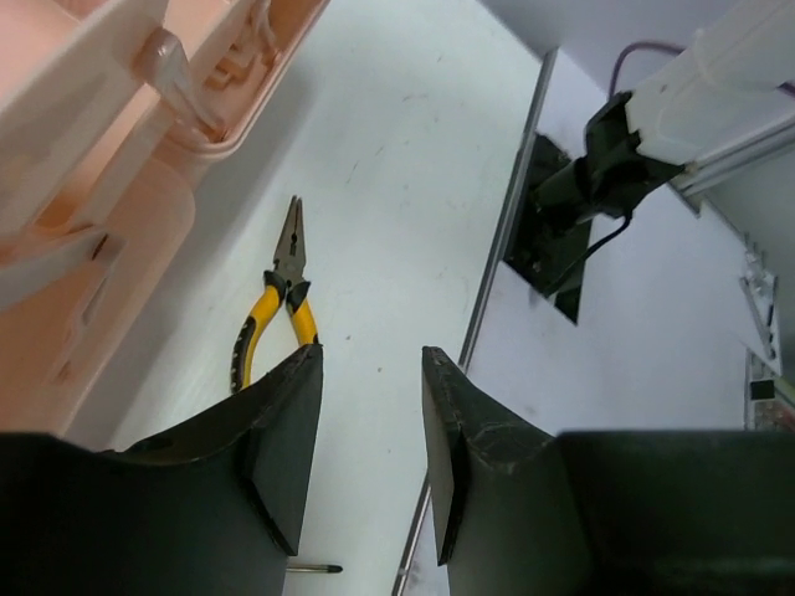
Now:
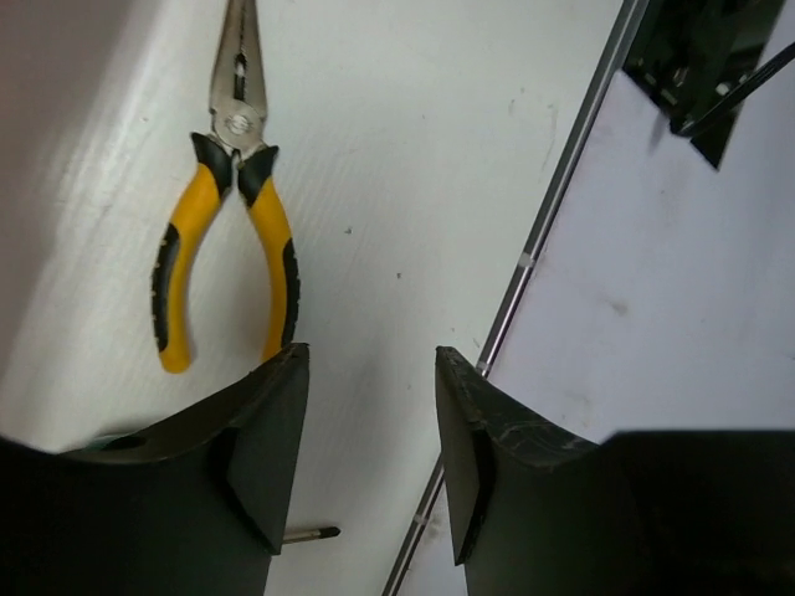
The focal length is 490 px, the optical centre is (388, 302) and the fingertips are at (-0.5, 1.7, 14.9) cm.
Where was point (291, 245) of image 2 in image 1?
[316, 337]
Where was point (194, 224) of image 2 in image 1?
[264, 316]
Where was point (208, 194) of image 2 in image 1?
[272, 301]
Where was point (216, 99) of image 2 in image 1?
[280, 254]
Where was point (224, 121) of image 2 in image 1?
[284, 264]
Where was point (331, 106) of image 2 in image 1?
[338, 265]
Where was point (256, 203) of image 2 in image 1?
[297, 311]
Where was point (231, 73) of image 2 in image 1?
[289, 242]
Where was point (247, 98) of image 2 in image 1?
[296, 254]
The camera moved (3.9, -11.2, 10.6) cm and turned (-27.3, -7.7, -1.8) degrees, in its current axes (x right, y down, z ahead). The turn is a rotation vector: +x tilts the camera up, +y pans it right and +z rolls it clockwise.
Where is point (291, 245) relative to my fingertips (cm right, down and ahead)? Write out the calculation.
Match in image 1: (316, 337)
Lens distortion: small
Without the rotation = (316, 337) rotated by (27.3, 7.7, 1.8) degrees = (383, 91)
Disparity in y = 91 - 245 = -154 px
Pixels from centre = 91 - 302 = -211 px
Depth = (focal length × move down - pixels from centre × move ahead) / disparity = (490 × (-11.2) - (-211) × 10.6) / (-154) = (-5488 - (-2236.6)) / (-154) = -3251.4 / (-154) = 21.1 cm
Right of the camera = (x - centre x) × depth / focal length = (291 - 388) × 21.1 / 490 = -4.2 cm
Down from the camera = (y - centre y) × depth / focal length = (245 - 302) × 21.1 / 490 = -2.5 cm
Offset = (right, down, depth) - fingertips = (-4.2, -2.5, 21.1) - (-0.5, 1.7, 14.9) = (-3.7, -4.2, 6.2) cm
Between the fingers? no
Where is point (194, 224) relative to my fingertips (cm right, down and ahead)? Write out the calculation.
Match in image 1: (264, 316)
Lens distortion: small
Without the rotation = (264, 316) rotated by (27.3, 7.7, 1.8) degrees = (327, 66)
Disparity in y = 66 - 224 = -158 px
Pixels from centre = 66 - 302 = -236 px
Depth = (focal length × move down - pixels from centre × move ahead) / disparity = (490 × (-11.2) - (-236) × 10.6) / (-158) = (-5488 - (-2501.6)) / (-158) = -2986.4 / (-158) = 18.9 cm
Right of the camera = (x - centre x) × depth / focal length = (194 - 388) × 18.9 / 490 = -7.5 cm
Down from the camera = (y - centre y) × depth / focal length = (224 - 302) × 18.9 / 490 = -3.0 cm
Offset = (right, down, depth) - fingertips = (-7.5, -3.0, 18.9) - (-0.5, 1.7, 14.9) = (-7.0, -4.7, 4.0) cm
Between the fingers? no
